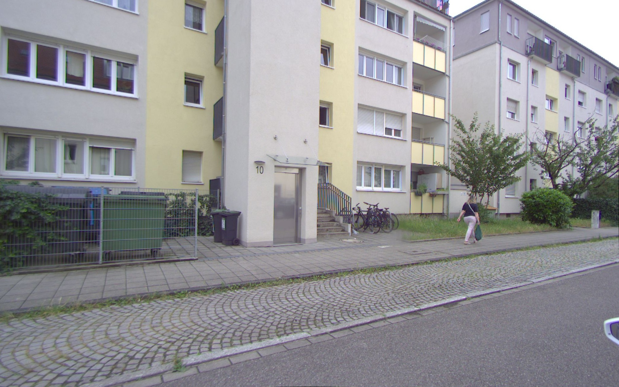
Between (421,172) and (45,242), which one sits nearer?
(45,242)

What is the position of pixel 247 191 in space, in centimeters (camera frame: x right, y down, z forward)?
(-177, -13, 879)

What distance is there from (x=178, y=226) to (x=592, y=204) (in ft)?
82.7

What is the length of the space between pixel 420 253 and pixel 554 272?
2888 mm

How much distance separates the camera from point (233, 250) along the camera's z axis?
26.9ft

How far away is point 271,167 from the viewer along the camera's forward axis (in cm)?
912

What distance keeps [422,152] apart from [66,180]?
16.7 m

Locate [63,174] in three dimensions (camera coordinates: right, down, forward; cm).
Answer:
(-793, -64, 1014)

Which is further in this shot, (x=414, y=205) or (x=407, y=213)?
(x=414, y=205)

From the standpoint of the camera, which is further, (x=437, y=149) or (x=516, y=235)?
(x=437, y=149)

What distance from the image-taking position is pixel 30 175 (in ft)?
31.0

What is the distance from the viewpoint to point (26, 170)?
31.7ft

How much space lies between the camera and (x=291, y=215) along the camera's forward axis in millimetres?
10044

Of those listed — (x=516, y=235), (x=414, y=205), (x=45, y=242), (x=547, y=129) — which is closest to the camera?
(x=45, y=242)

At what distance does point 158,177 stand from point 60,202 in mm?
5462

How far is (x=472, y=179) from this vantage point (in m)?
16.2

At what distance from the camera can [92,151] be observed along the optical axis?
1069cm

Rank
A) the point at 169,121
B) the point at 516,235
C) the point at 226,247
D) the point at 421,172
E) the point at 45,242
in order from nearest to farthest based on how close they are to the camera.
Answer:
the point at 45,242 → the point at 226,247 → the point at 169,121 → the point at 516,235 → the point at 421,172

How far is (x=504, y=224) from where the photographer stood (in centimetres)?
1523

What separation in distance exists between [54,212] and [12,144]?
6.09 metres

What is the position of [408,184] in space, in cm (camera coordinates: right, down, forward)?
(549, -59, 1800)

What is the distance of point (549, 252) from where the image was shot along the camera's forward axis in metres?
9.52

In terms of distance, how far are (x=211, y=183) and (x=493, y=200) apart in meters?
19.8
